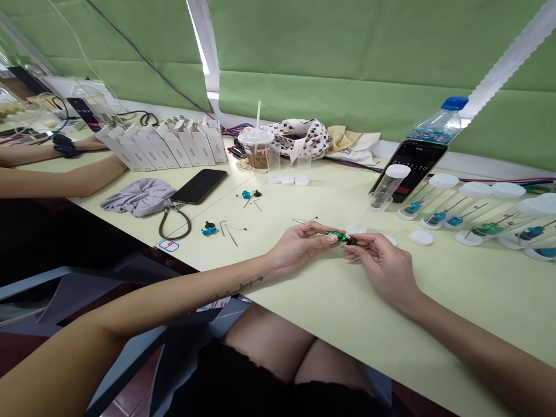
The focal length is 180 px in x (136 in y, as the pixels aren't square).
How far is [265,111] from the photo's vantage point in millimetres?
601

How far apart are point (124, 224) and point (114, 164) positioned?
0.28m

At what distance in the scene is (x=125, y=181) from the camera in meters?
0.53

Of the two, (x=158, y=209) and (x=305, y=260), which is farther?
(x=158, y=209)

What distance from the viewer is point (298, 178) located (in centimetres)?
47.1

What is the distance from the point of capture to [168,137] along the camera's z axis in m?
0.47

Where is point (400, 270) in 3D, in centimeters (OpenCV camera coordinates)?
(15.1, 10.1, 22.5)

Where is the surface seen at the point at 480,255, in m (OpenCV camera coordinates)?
(0.346, 0.106, 0.308)

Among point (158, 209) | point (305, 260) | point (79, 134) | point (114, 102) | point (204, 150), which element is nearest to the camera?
point (305, 260)

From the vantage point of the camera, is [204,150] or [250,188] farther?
[204,150]

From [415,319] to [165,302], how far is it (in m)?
0.32

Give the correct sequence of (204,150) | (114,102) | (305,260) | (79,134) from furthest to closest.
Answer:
(114,102) > (79,134) > (204,150) > (305,260)

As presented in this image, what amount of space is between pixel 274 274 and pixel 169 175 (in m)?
0.47

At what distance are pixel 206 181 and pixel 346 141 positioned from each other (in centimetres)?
45.8

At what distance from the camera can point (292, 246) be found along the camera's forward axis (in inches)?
10.76

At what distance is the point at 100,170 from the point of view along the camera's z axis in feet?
1.63

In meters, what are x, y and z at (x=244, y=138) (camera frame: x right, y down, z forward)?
(-0.085, -0.232, 0.462)

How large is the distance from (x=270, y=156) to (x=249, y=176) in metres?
0.09

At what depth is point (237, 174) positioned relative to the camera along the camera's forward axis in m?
0.52

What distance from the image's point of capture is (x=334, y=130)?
520 millimetres

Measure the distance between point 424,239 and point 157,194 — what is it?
573 millimetres

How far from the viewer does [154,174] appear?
54.5 centimetres

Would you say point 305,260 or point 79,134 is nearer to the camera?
point 305,260
